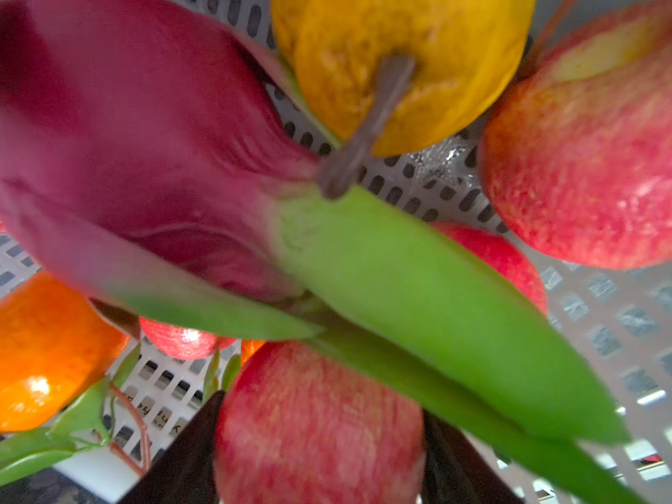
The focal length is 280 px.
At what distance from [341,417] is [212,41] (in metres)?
0.087

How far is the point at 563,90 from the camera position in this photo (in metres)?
0.068

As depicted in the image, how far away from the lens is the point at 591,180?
0.211 ft

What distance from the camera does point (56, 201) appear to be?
5.3 centimetres

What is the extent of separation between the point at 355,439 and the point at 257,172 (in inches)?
2.25

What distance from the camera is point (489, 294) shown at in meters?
0.047

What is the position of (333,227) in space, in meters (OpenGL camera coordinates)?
(-0.001, 0.004, -0.050)

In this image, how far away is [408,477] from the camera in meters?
0.065

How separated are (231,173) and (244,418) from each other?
0.053 meters

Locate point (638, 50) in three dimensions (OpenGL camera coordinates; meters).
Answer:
(0.065, 0.041, -0.063)

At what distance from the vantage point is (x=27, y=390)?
8.9cm

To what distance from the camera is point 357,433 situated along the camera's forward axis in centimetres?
6.3

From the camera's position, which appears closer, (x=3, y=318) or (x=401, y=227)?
(x=401, y=227)

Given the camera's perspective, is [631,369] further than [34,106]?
Yes

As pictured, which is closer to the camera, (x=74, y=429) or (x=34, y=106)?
(x=34, y=106)

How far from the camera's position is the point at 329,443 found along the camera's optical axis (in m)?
0.061

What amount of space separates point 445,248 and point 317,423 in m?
0.045

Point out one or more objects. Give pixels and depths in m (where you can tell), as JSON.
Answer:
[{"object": "yellow fruit", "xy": [400, 57]}, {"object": "red apple", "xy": [318, 436], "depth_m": 0.062}, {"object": "dragon fruit", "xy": [121, 144], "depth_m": 0.052}]
